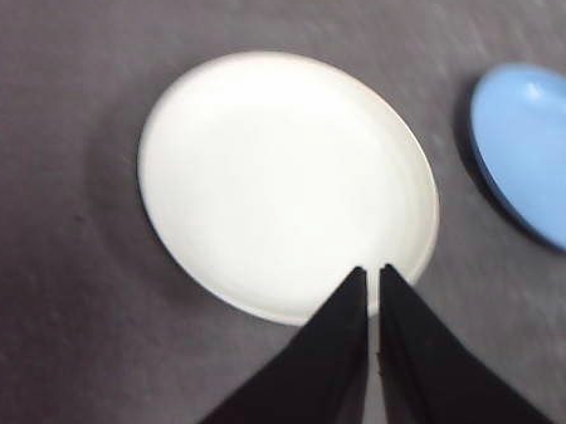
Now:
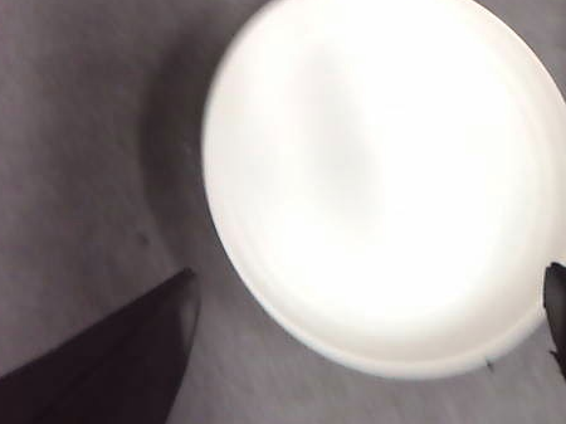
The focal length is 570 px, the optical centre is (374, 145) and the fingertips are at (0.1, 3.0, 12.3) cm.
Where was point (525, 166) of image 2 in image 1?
[395, 198]
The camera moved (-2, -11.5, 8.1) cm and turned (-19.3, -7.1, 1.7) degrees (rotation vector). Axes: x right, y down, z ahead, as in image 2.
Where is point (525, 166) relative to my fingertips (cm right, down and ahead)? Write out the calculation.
Same point in image 1: (395, 198)
Lens distortion: small
With the camera's turn undone = (395, 198) rotated by (19.3, 7.1, -1.7) degrees = (467, 0)
Shift in y = 0 - 166 = -166 px
Pixels from centre = 0 - 145 = -145 px
Depth = (focal length * move down - pixels from centre * move ahead) / shift = (570 * (-11.5) - (-145) * 8.1) / (-166) = (-6555 - (-1174.5)) / (-166) = -5380.5 / (-166) = 32.4 cm
Right of the camera = (x - centre x) * depth / focal length = (525 - 374) * 32.4 / 570 = 8.6 cm
Down from the camera = (y - centre y) * depth / focal length = (166 - 145) * 32.4 / 570 = 1.2 cm
Offset = (right, down, depth) - fingertips = (8.6, 1.2, 32.4) - (0.1, 3.0, 12.3) = (8.5, -1.8, 20.1) cm
Is that point where the fingertips would close? no
